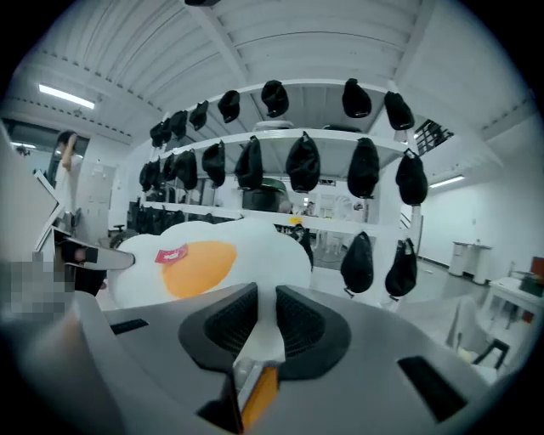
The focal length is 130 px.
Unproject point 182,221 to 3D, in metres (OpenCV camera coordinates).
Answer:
(-0.515, -0.010, 0.677)

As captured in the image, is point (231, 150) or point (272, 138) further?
point (231, 150)

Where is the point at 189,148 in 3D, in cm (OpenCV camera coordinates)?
(-53.7, -50.3, 70.7)

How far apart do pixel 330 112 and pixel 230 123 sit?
0.87 metres

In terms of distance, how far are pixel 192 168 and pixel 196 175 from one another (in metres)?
0.05

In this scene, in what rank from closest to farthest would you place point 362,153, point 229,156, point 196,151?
point 362,153
point 196,151
point 229,156

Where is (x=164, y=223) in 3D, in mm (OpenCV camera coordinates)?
(-715, 0, 734)

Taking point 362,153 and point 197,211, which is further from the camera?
point 197,211

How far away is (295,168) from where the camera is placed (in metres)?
0.47

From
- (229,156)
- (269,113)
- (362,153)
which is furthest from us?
(229,156)

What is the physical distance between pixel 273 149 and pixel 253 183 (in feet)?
0.98

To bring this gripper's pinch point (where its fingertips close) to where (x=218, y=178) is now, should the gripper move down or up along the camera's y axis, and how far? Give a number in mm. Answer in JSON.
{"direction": "up", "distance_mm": 280}

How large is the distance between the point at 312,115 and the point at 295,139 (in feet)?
1.76

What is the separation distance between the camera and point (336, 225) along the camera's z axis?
0.49m

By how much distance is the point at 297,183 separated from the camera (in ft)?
1.67

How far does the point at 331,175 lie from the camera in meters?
1.00

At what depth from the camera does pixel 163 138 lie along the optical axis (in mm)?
784

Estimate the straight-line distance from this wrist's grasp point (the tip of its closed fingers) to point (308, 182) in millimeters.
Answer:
462

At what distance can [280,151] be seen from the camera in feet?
2.32

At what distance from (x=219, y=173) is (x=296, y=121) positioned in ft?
2.75

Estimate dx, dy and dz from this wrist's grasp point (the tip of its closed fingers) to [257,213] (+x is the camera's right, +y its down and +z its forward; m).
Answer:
(-0.044, -0.095, 0.468)

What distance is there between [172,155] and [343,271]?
49.55 inches

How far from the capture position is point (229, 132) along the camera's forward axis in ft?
3.74

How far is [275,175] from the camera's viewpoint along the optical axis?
3.804 ft

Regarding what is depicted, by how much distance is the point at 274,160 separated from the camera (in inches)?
33.85

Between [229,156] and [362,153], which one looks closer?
[362,153]

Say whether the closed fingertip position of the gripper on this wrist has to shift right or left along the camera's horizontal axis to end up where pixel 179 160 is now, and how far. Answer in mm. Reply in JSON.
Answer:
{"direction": "left", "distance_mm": 515}
